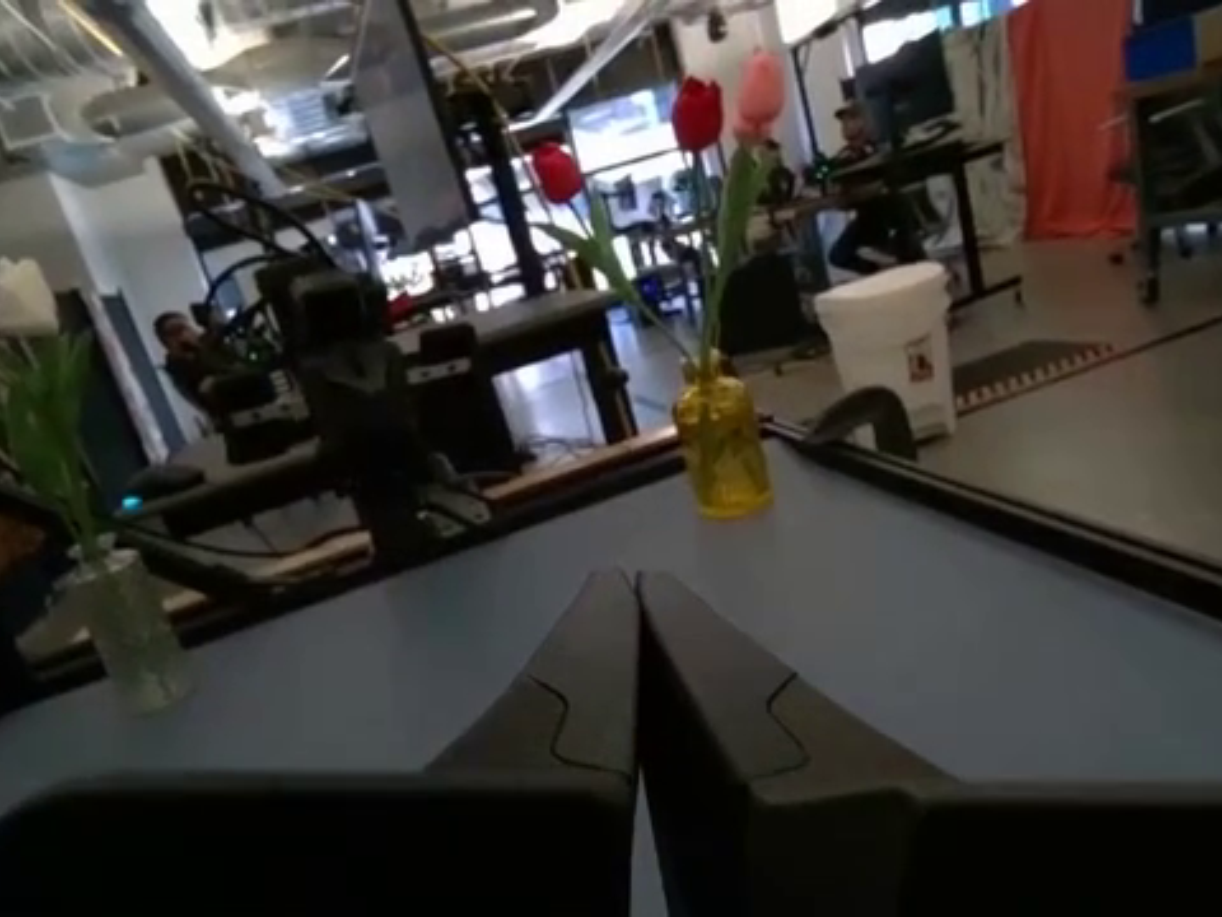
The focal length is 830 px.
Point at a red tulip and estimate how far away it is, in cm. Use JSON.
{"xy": [698, 110], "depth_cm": 53.1}
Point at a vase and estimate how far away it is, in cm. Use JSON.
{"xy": [716, 419], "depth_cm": 64.7}
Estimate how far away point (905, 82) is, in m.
4.260
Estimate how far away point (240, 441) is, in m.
0.574
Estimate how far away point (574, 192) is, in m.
0.635
